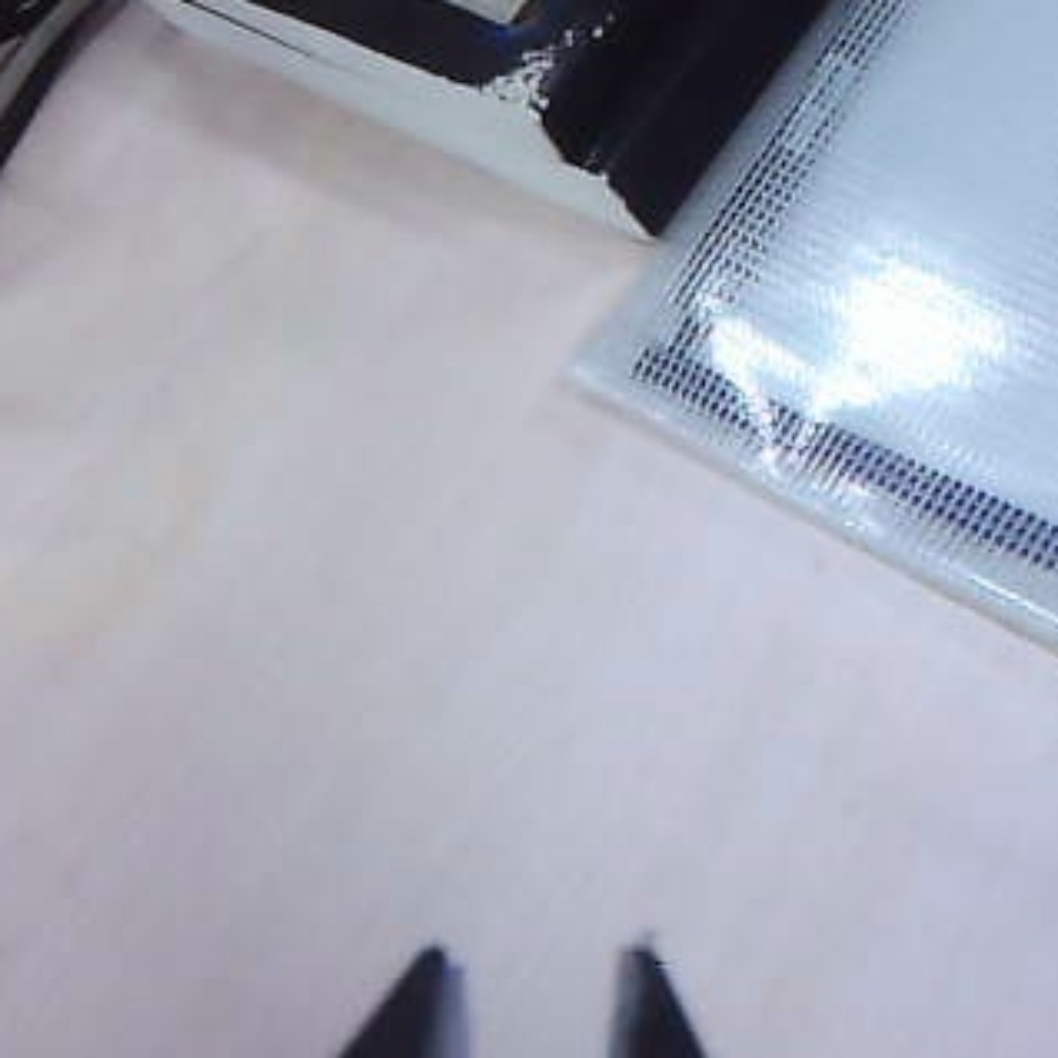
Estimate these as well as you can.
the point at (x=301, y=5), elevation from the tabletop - 0.048 m
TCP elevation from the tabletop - 0.188 m
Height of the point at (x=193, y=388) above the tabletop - 0.000 m
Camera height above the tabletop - 0.280 m
